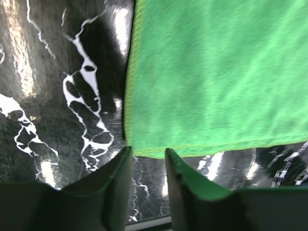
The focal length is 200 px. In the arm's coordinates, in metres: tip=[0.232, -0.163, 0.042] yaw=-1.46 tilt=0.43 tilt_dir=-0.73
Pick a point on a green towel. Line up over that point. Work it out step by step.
Green towel: pixel (218, 78)
Going straight down, the gripper lands at: (136, 129)
Offset right in the picture ≈ 0.072 m
Offset up in the picture ≈ 0.039 m
Picture right, in the arm's axes = (cos(yaw), sin(yaw)) = (cos(-1.46), sin(-1.46)) = (0.111, -0.994)
Picture up, in the arm's axes = (-sin(yaw), cos(yaw)) = (0.994, 0.111)
Move = offset right · picture right + offset up · picture up = 0.072 · (0.111, -0.994) + 0.039 · (0.994, 0.111) = (0.047, -0.067) m
Goal = tip + move = (0.232, -0.163) + (0.047, -0.067) = (0.279, -0.230) m
Distance to move = √(0.047² + (-0.067)²) = 0.082 m
Lined up before moving (within 0.02 m)? 0.082 ≥ 0.02, so no
